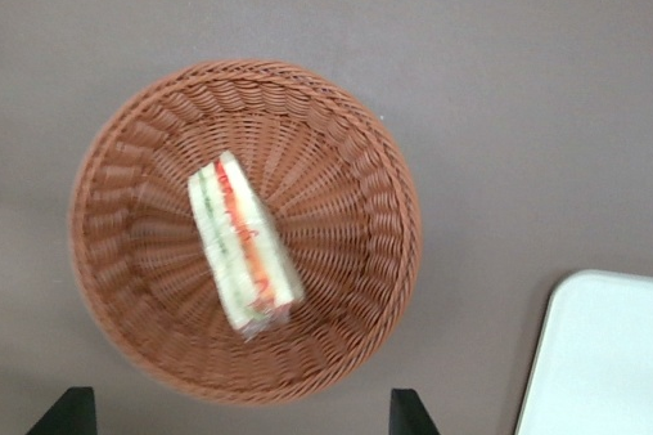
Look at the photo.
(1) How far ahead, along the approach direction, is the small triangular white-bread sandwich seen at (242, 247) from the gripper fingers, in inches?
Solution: Approx. 8.1 in
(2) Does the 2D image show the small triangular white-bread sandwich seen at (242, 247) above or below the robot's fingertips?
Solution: Above
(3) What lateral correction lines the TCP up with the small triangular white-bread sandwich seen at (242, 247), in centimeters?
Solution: Left: 1.7 cm
